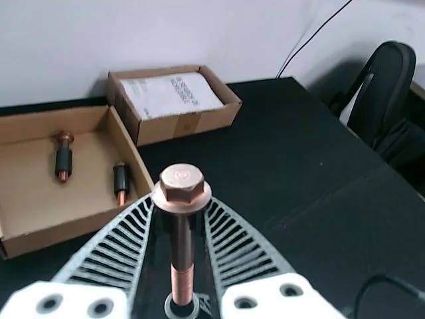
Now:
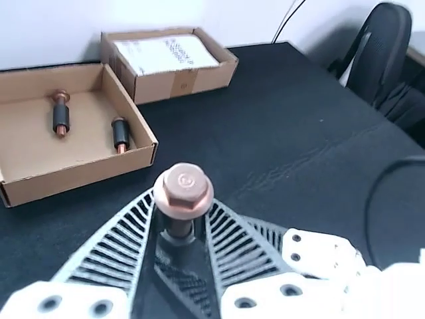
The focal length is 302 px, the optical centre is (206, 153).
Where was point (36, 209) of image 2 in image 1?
[32, 265]
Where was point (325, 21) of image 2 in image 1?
[330, 58]
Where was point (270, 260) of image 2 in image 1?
on the gripper
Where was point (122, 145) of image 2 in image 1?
[122, 193]
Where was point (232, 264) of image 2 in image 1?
moved
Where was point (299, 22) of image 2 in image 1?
[304, 59]
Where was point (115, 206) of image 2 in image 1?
hidden
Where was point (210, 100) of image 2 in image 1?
[212, 142]
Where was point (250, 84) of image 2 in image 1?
[253, 123]
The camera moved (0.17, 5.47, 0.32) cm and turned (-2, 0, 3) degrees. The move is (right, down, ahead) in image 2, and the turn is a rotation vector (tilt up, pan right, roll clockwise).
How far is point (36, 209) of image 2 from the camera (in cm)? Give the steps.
Same point in image 1: (32, 265)
Lens distortion: small
Corrected for the turn = (32, 265) rotated by (2, 0, -3) degrees = (40, 262)
Disparity in y = 262 − 209 = 53 px
Pixels from centre = 262 − 153 = 109 px
Depth = (focal length × move down − pixels from centre × move ahead) / disparity = (302 × 5.47 − 109 × 0.32) / 53 = (1651.94 − 34.88) / 53 = 1617.06 / 53 = 30.5 cm
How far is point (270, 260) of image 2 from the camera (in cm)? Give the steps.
Same point in image 1: it moves with the camera, so can't triangulate
Depth ≈ 8.7 cm
